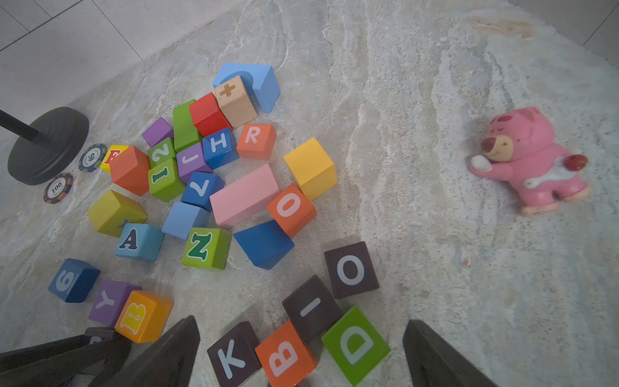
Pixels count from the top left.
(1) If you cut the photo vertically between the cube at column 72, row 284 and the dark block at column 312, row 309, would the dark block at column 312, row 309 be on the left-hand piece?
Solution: no
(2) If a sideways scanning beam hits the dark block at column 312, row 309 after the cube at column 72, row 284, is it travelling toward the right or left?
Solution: right
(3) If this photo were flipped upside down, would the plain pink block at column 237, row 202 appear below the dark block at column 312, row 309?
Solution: yes
